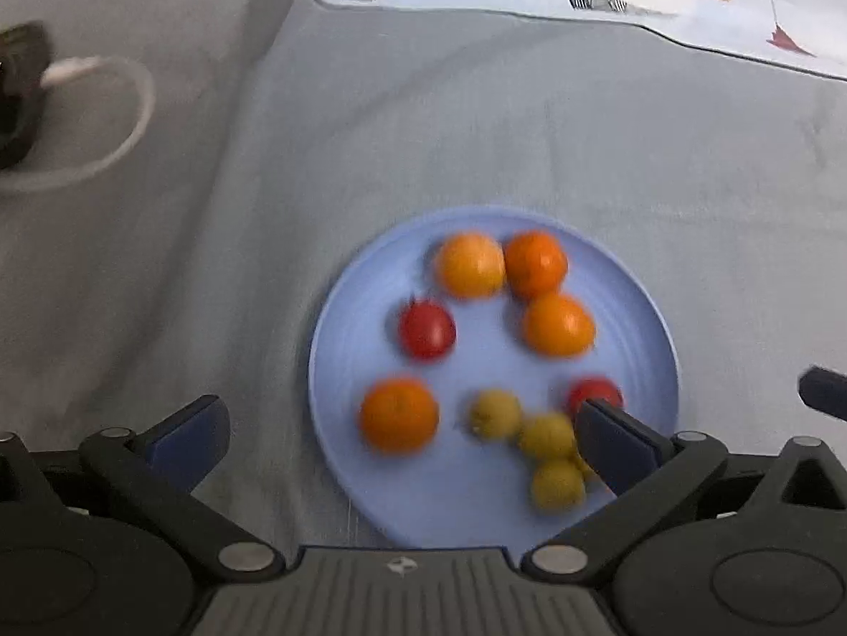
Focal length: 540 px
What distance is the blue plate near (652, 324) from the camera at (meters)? 0.278 m
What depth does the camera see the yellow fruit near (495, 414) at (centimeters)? 25.5 cm
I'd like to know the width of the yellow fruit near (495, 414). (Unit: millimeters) 27 mm
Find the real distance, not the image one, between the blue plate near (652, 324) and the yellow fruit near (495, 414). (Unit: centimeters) 10.5 cm
